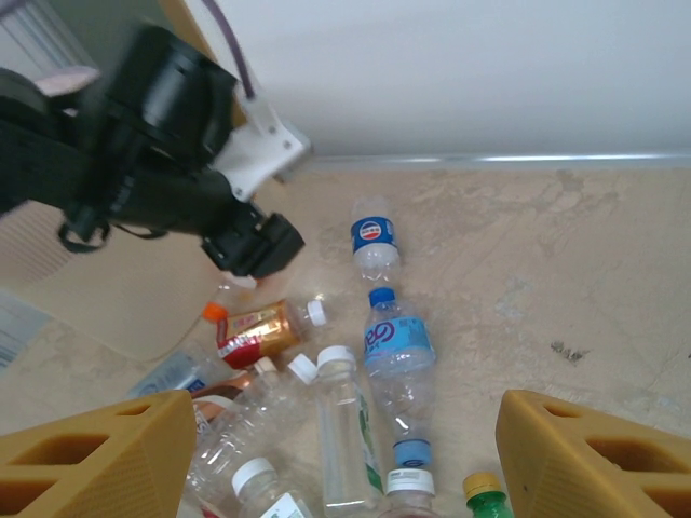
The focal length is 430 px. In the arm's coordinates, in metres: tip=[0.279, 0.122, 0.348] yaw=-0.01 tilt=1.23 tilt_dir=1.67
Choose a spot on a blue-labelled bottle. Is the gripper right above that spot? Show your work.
Blue-labelled bottle: pixel (397, 344)
Going straight down, the gripper lands: below the image
Offset right in the image ≈ -0.038 m
Offset up in the image ≈ 0.184 m
Image right, in the arm's axes = (cos(yaw), sin(yaw)) = (cos(-0.01), sin(-0.01)) = (1.000, -0.010)
Image up, in the arm's axes = (-sin(yaw), cos(yaw)) = (0.010, 1.000)
Move = offset right * image right + offset up * image up = -0.038 * (1.000, -0.010) + 0.184 * (0.010, 1.000) = (-0.036, 0.184) m
New position = tip + move = (0.279, 0.122) + (-0.036, 0.184) = (0.243, 0.306) m
Distance to move = sqrt((-0.036)^2 + 0.184^2) = 0.187 m
Lined up (within 0.02 m)? 0.187 >= 0.02, so no
